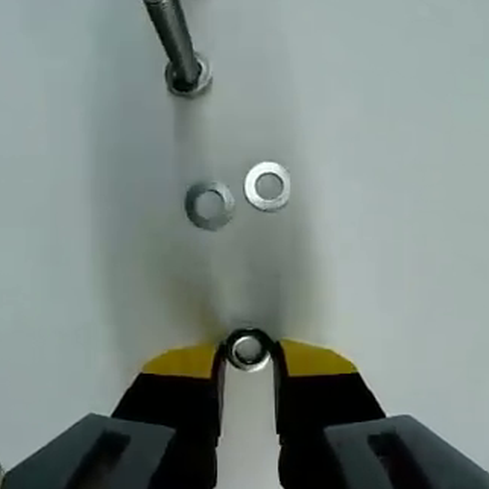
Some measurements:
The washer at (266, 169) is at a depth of 0.127 m.
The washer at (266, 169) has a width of 0.018 m.
